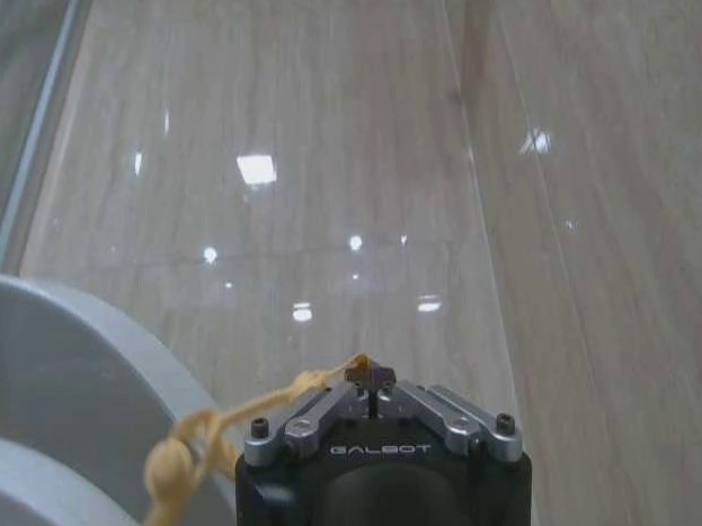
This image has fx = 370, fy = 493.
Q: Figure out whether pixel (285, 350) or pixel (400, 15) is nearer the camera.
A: Pixel (285, 350)
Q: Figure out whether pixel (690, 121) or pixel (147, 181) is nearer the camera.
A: Pixel (690, 121)
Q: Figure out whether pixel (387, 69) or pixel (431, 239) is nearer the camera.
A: Pixel (431, 239)
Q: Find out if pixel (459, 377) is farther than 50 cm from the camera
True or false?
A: True
